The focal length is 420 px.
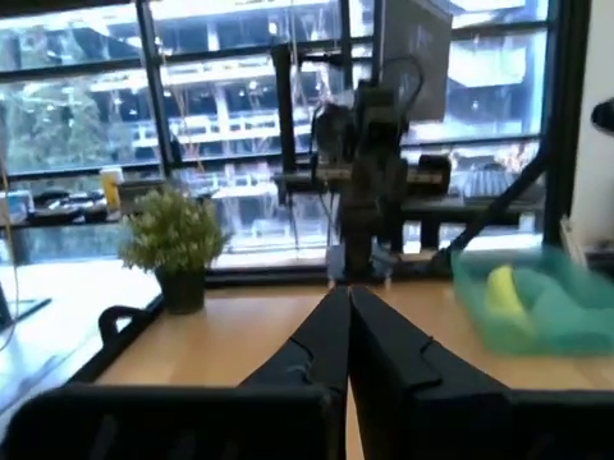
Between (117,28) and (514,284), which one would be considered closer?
(514,284)

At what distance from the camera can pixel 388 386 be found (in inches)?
2.61

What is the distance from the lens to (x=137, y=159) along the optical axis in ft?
10.285

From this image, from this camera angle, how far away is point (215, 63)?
9.643 ft

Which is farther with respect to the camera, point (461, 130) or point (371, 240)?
point (461, 130)

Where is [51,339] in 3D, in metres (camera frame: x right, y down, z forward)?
(-1.580, 0.678, 2.550)

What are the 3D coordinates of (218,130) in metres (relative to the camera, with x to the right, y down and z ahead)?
(-0.650, -0.725, 3.046)

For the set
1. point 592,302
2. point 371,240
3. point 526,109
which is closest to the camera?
point 592,302

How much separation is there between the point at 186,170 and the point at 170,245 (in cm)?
261.5

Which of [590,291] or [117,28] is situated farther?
[117,28]

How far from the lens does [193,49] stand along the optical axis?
2917 mm

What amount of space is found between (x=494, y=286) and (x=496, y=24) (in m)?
2.741

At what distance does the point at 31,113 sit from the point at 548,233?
140.85 inches

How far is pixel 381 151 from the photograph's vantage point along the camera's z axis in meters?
0.563

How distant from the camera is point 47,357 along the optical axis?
7.693 feet

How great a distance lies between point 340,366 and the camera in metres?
0.065

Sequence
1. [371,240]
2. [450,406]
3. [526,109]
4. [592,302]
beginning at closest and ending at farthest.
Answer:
[450,406] → [592,302] → [371,240] → [526,109]

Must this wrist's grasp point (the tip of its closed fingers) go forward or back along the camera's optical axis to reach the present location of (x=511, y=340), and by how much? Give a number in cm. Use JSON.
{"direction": "forward", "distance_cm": 42.1}

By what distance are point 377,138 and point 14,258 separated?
405.6cm

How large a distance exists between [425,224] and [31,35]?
329.7cm

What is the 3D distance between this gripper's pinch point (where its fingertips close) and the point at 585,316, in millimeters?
530

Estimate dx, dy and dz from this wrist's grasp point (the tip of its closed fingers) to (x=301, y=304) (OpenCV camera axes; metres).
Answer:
(-0.021, 0.113, 0.627)

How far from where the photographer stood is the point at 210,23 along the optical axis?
9.410 ft

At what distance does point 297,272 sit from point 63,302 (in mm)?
2937

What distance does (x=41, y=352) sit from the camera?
2399 millimetres

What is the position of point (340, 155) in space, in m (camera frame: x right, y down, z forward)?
(0.047, -0.103, 0.571)

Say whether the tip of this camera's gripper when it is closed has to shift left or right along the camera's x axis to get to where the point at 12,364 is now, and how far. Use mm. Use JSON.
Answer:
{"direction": "left", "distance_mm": 1657}
